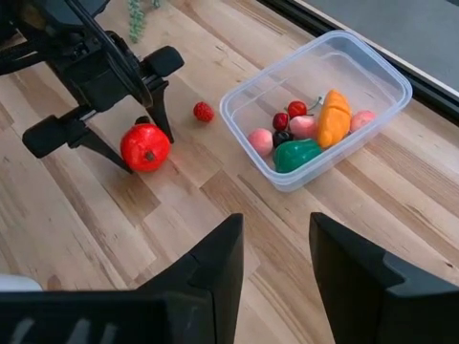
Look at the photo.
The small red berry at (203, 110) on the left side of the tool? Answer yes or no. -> Yes
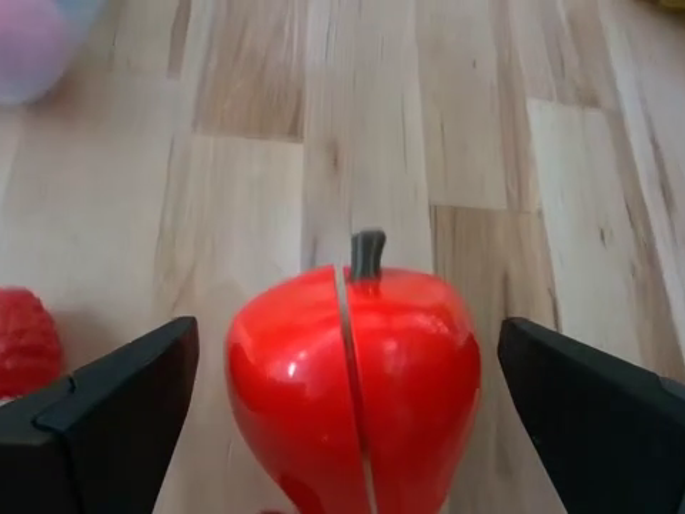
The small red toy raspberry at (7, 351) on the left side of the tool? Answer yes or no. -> Yes
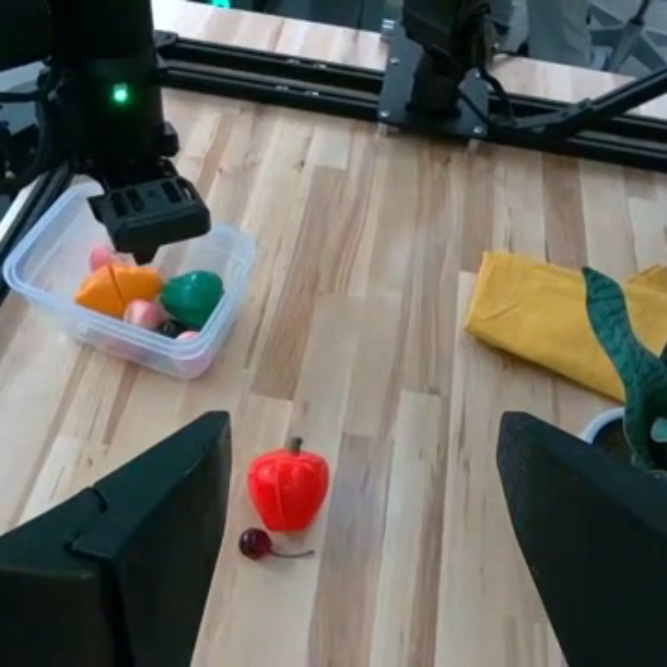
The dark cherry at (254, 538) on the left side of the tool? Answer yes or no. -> Yes
